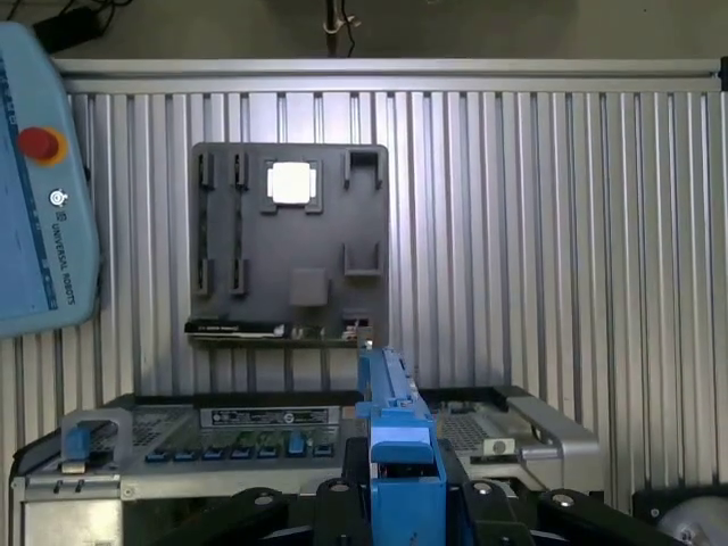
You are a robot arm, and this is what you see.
The distance from the camera to pixel (100, 52) is 1.306 m.
Relative to the camera, pixel (404, 176) sits at a depth of 0.483 m.
The distance from the camera to pixel (705, 425) is 0.502 m.
Pixel (49, 25) sits 1.277 m from the camera.
The Euclidean distance from pixel (705, 425) to pixel (49, 25) measures 1.753 m.
As the crow flies, pixel (404, 176) to pixel (589, 363) is 0.291 m.
Judging by eye, pixel (589, 363) is 0.493 m from the camera.
